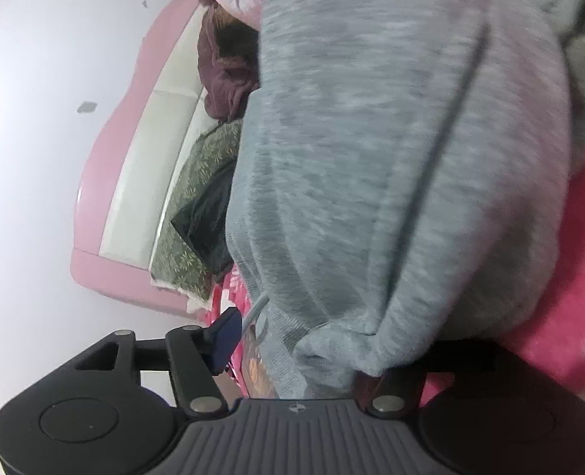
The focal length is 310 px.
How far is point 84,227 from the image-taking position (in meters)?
0.950

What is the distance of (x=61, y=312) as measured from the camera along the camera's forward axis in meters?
0.928

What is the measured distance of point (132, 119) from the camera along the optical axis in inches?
40.35

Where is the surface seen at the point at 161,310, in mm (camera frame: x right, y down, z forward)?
(-473, 262, 1038)

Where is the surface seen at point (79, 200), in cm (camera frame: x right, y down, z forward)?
(-78.7, -13.5, 95.9)

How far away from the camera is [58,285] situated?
933 mm

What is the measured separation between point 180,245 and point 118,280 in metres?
0.362

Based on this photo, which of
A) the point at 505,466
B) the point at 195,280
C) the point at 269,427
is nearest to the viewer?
the point at 505,466

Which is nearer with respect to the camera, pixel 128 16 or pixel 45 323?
pixel 45 323

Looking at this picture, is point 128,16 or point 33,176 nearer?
point 33,176

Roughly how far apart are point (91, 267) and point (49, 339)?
0.383 metres

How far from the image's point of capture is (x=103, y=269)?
0.939 metres

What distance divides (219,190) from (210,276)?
21.8 cm

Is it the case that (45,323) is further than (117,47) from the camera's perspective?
No

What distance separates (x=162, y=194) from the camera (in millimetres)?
1020

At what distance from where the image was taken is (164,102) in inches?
41.18

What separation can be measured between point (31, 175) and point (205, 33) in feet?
2.919

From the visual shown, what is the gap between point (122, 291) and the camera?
94.5 cm

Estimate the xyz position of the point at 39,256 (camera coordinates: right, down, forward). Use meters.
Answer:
(-0.975, 0.072, 0.914)

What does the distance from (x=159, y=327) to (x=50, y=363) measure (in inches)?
20.73

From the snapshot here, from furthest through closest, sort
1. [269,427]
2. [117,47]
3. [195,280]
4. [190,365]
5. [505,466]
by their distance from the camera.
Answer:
[117,47] → [195,280] → [190,365] → [269,427] → [505,466]

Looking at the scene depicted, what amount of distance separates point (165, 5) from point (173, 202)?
1120 mm

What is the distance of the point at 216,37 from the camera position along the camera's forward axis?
0.815 m
